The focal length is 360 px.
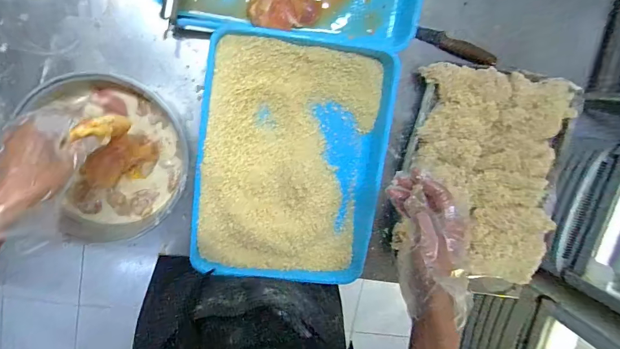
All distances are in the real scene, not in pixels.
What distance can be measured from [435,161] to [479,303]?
1326 mm

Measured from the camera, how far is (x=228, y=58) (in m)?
0.540

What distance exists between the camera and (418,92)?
661 mm

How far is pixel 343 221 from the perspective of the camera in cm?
68.0

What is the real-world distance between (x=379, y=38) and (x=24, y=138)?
20.47 inches

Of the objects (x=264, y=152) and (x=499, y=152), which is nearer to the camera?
(x=264, y=152)

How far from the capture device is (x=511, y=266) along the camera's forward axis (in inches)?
28.03

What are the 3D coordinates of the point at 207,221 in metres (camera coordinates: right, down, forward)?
(-0.172, 0.077, 0.591)

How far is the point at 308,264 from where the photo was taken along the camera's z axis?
663mm

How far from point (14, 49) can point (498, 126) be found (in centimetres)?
81.9

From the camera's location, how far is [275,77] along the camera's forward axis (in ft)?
1.915

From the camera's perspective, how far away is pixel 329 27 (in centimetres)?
60.2

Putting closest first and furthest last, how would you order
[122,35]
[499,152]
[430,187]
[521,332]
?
[430,187]
[122,35]
[499,152]
[521,332]

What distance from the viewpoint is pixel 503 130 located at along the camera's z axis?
0.670 meters

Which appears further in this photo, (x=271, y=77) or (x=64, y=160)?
(x=271, y=77)

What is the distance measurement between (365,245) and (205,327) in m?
0.308

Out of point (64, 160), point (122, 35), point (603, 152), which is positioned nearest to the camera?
point (64, 160)

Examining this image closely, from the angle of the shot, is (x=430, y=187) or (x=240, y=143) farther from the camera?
(x=240, y=143)

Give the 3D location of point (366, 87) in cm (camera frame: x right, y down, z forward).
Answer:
(9.2, -14.7, 61.0)

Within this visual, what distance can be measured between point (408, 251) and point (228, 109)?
1.108 ft

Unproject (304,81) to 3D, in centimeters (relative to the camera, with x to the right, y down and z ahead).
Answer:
(-1.1, -15.6, 59.9)

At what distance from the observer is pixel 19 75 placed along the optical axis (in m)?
0.521

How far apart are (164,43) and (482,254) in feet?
2.169
